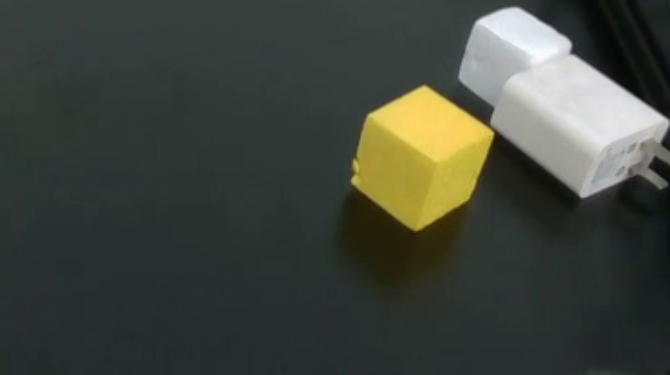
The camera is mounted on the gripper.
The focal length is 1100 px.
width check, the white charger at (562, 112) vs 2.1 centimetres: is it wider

yep

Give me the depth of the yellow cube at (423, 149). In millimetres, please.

roughly 422 millimetres

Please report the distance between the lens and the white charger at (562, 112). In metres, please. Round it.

roughly 0.46 metres

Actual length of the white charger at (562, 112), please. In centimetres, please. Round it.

roughly 8 centimetres

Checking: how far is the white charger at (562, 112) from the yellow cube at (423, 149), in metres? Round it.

roughly 0.08 metres

